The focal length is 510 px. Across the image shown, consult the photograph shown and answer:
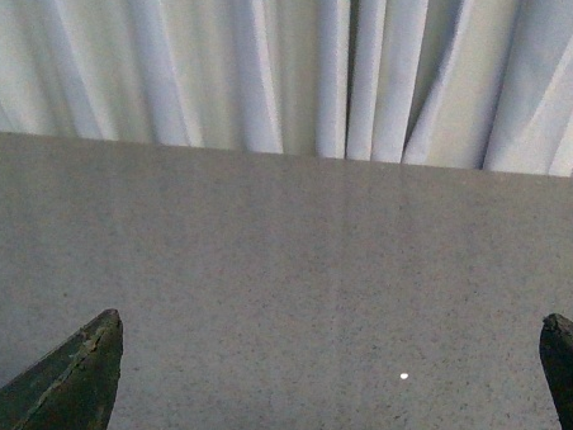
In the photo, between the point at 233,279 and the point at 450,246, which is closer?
the point at 233,279

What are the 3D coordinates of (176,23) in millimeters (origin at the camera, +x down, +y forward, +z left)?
(-244, 641, 139)

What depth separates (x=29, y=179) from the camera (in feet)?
2.163

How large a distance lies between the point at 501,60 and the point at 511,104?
52 mm

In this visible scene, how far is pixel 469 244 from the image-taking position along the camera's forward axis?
0.515m

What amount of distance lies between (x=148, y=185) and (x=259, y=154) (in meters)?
0.158

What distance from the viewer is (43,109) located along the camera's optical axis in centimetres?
79.4

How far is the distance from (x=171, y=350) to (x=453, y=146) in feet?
1.437

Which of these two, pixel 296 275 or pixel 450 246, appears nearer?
pixel 296 275

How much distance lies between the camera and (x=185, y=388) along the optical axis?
1.232 feet

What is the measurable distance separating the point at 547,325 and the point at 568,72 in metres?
0.530

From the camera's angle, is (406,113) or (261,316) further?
(406,113)

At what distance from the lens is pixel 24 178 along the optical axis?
2.175 ft

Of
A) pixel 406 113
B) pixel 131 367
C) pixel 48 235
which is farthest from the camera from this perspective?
pixel 406 113

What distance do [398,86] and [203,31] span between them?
262mm

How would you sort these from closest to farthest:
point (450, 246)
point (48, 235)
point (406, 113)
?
point (450, 246) → point (48, 235) → point (406, 113)

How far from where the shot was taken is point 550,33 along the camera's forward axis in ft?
1.698

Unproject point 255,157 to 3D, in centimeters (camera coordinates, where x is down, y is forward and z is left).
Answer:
(-7.8, 69.6, 4.3)

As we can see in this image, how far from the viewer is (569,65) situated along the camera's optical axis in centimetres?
52.8

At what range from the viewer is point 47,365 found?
80 mm

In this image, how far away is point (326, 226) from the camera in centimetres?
55.0

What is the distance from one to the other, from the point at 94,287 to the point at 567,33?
53.3cm

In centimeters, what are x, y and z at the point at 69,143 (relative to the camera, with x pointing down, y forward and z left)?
(-10.6, 75.1, 32.4)
